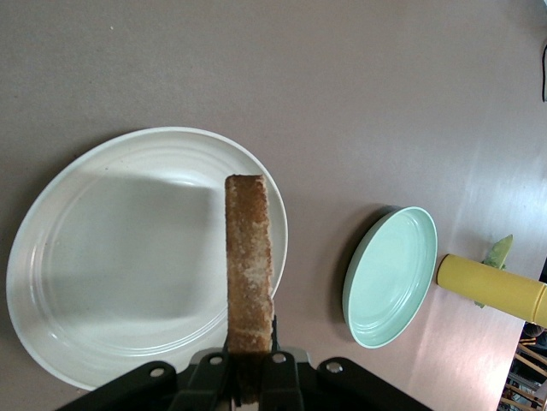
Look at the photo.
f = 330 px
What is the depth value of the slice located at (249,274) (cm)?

12.0

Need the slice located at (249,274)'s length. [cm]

6.7

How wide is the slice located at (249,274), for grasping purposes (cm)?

1.7

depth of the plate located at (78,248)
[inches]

8.1

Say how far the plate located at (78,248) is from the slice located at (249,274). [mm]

143

